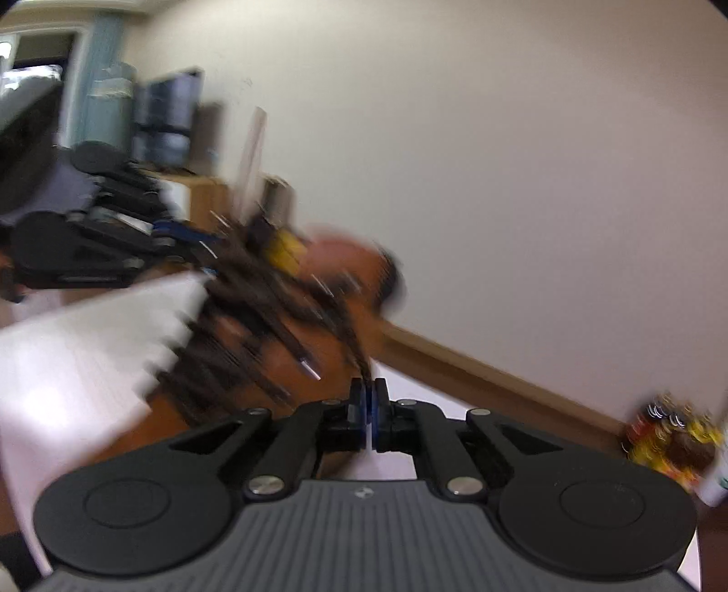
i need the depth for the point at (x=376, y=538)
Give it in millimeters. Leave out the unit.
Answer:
57
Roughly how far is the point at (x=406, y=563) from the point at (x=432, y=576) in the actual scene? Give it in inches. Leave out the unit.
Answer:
0.2
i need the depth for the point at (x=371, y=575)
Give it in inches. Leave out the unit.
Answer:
1.9
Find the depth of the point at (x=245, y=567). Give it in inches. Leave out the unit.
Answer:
1.8
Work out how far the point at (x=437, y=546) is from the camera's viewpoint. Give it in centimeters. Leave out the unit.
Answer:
5.4
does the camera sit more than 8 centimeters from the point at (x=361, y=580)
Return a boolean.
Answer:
False
